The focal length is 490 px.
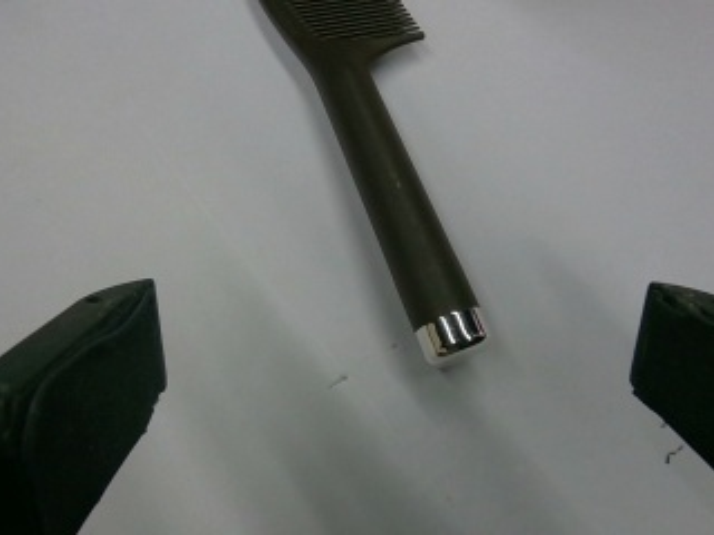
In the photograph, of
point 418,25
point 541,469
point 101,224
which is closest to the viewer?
point 541,469

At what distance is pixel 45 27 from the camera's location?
0.604 feet

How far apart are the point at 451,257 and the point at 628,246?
0.210ft

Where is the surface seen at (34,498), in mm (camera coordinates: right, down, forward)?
(-36, 26, 54)

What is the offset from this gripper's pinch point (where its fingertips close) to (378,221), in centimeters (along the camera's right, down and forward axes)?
(-0.3, -2.0, 2.8)

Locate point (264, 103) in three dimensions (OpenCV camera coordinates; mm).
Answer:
(-33, -58, 172)

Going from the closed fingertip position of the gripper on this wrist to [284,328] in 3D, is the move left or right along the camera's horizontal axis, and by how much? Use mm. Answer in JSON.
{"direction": "left", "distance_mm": 30}

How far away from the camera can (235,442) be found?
131mm

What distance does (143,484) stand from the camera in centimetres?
12.7

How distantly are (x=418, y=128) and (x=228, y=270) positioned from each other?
81mm

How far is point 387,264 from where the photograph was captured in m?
0.14

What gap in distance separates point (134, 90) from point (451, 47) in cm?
11.7

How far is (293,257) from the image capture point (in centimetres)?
15.1

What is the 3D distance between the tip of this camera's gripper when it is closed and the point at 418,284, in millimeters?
18

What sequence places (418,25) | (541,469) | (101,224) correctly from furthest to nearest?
(418,25)
(101,224)
(541,469)

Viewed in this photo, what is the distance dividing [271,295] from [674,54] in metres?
0.17

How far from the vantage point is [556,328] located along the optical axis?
0.14 m

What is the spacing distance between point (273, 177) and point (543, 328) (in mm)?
97

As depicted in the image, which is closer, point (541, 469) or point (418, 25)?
point (541, 469)

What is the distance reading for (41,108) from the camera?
0.559 feet

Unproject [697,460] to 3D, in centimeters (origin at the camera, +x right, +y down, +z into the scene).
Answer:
(9.2, 5.2, 13.1)

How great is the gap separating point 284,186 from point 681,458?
140 mm

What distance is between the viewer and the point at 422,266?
129mm

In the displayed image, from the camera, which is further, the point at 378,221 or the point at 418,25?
the point at 418,25

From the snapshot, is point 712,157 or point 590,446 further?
point 712,157

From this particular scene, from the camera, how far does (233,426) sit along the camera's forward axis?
0.436 feet

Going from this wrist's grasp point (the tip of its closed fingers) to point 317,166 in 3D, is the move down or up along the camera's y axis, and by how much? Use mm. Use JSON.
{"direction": "up", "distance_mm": 40}
